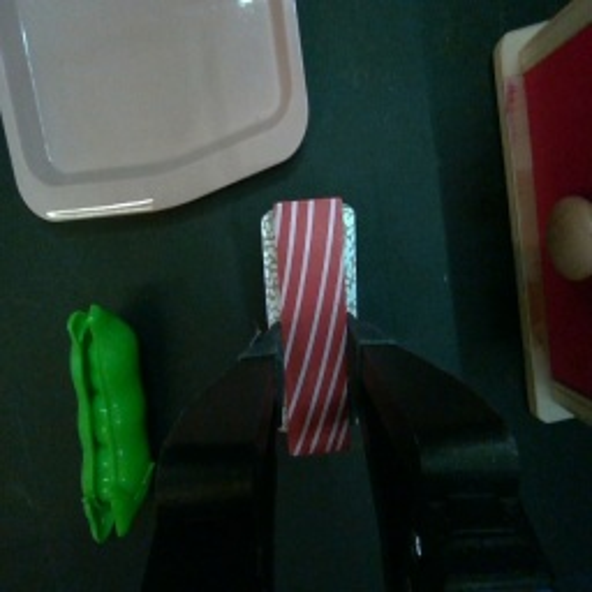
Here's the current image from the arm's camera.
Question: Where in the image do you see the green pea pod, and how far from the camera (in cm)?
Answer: [102, 417], 14.6 cm

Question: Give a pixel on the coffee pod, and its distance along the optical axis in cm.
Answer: Can't see any coffee pod.

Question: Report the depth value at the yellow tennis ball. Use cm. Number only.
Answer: No yellow tennis ball visible.

